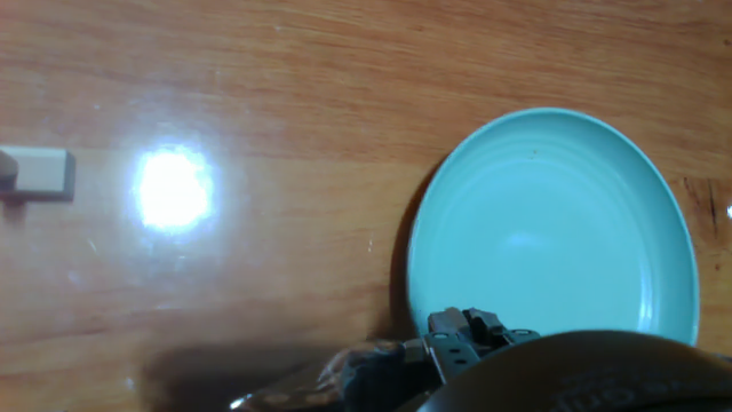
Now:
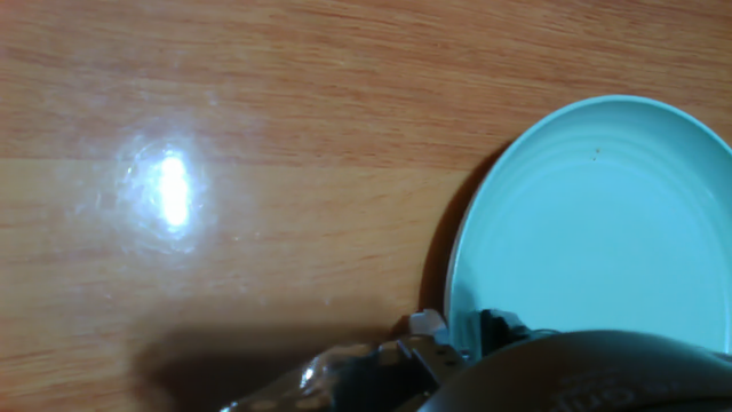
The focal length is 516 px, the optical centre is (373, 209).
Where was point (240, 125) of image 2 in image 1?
[266, 128]
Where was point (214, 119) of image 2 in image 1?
[247, 124]
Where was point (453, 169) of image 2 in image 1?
[426, 165]
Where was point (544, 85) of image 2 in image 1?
[501, 99]
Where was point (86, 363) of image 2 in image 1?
[156, 296]
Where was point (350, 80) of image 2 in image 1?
[348, 95]
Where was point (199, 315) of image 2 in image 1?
[235, 266]
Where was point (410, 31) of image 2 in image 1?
[395, 57]
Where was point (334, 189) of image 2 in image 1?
[335, 177]
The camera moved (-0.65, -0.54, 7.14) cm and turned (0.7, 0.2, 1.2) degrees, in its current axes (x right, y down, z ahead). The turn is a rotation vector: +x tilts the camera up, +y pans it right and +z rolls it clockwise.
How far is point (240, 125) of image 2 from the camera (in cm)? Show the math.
In image 1: (266, 128)
Lens distortion: small
Corrected for the turn = (266, 128) rotated by (-0.7, -0.2, -1.2) degrees = (263, 137)
Disparity in x = 263 − 240 = 23 px
Pixels from centre = 263 − 373 = -110 px
Depth = (focal length × move right − pixels from centre × move ahead) ÷ disparity = (516 × (-0.65) − (-110) × 7.14) ÷ 23 = (-335.4 − (-785.4)) ÷ 23 = 450 ÷ 23 = 19.6 cm
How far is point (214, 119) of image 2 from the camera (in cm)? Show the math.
In image 1: (247, 124)
Lens distortion: small
Corrected for the turn = (247, 124) rotated by (-0.7, -0.2, -1.2) degrees = (244, 133)
Disparity in x = 244 − 214 = 30 px
Pixels from centre = 244 − 373 = -129 px
Depth = (focal length × move right − pixels from centre × move ahead) ÷ disparity = (516 × (-0.65) − (-129) × 7.14) ÷ 30 = (-335.4 − (-921.06)) ÷ 30 = 585.66 ÷ 30 = 19.5 cm
